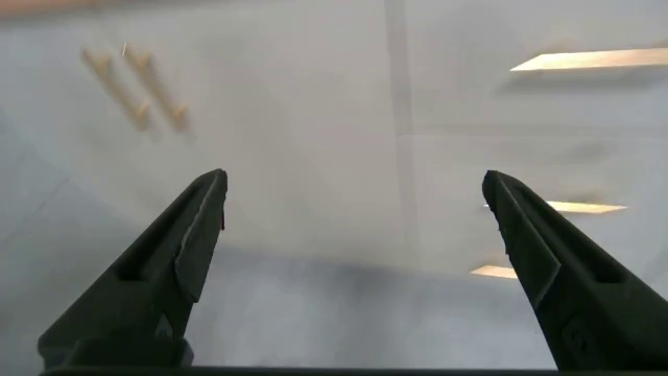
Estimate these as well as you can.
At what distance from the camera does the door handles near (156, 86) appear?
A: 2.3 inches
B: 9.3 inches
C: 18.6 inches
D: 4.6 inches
C
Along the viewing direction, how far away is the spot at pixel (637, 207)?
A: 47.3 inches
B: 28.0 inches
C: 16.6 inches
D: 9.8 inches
C
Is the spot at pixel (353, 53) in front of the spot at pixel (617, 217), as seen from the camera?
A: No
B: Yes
B
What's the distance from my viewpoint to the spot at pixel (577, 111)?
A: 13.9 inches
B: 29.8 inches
A
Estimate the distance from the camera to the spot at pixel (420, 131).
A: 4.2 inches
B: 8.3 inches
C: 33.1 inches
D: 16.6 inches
D
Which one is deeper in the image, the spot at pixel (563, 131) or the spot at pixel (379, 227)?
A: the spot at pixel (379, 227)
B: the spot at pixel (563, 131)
A
